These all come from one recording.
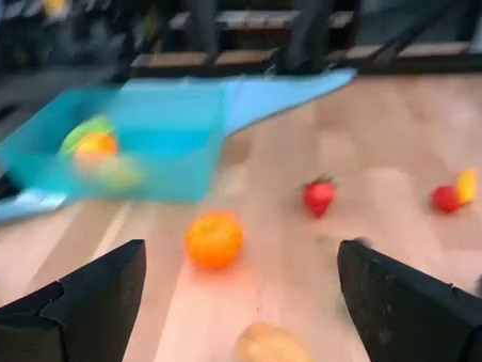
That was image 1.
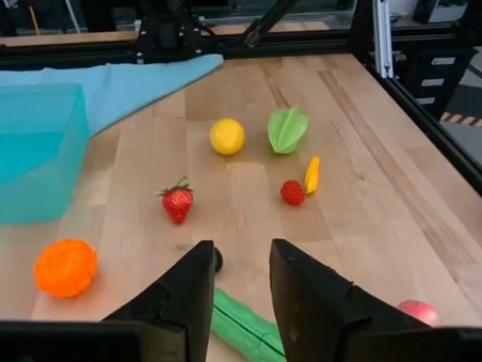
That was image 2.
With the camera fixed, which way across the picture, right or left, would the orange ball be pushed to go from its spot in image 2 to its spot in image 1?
right
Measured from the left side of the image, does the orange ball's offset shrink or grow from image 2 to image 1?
grow
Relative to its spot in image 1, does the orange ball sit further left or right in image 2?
left
